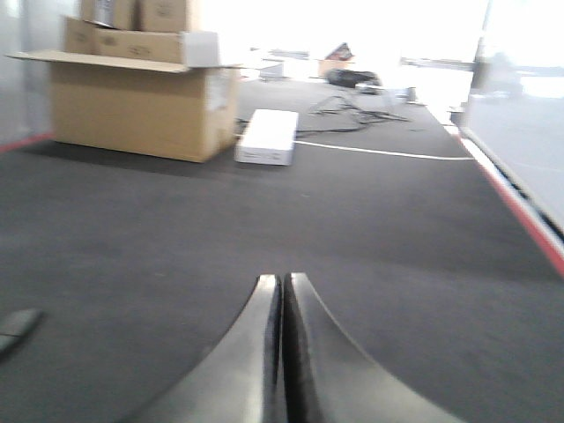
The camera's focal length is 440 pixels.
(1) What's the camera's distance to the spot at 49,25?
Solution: around 133.0 centimeters
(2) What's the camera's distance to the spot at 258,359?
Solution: around 8.0 centimeters
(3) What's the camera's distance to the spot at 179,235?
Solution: around 75.0 centimeters
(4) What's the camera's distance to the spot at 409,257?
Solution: around 73.5 centimeters
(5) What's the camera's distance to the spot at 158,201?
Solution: around 88.6 centimeters
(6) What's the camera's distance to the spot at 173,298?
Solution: around 57.9 centimeters
